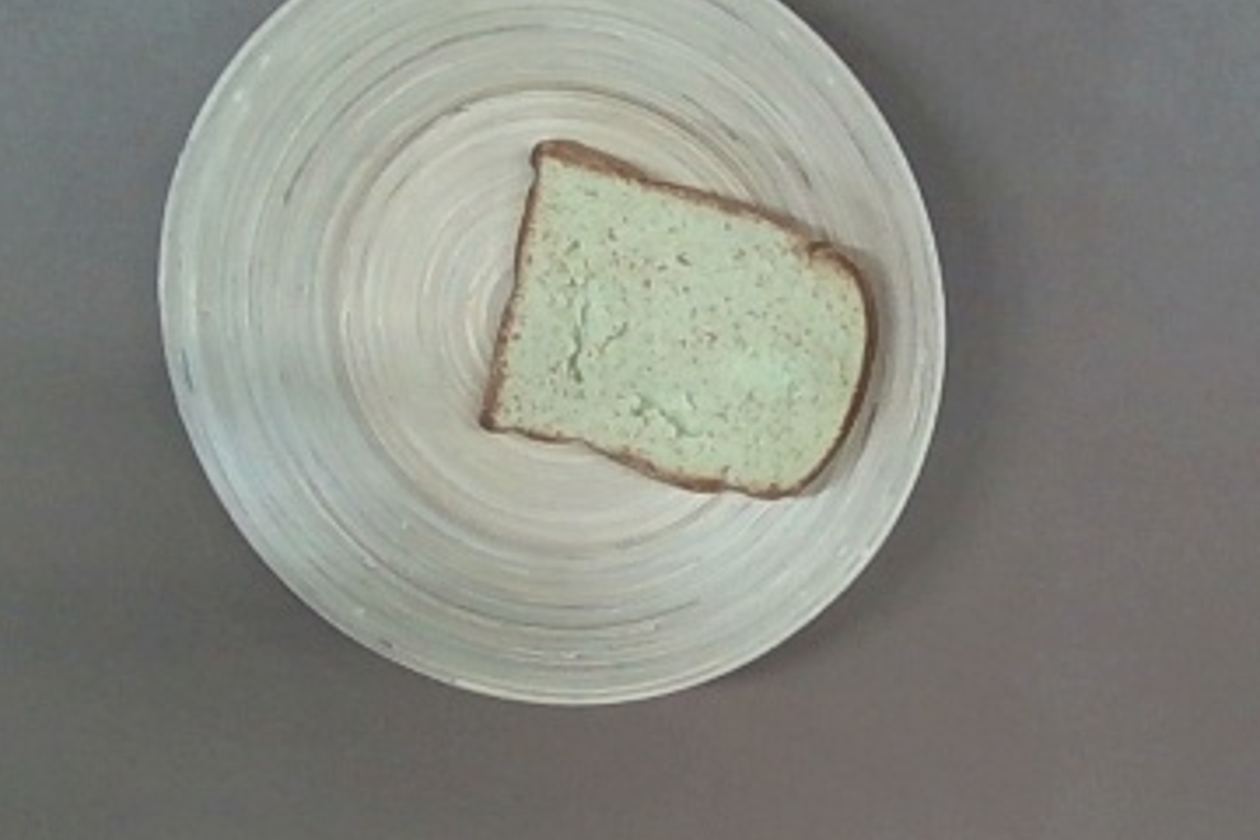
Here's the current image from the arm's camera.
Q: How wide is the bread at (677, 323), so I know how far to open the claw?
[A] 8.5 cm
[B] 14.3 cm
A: B
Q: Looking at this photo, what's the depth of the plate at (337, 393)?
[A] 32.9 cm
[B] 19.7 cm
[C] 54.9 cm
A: C
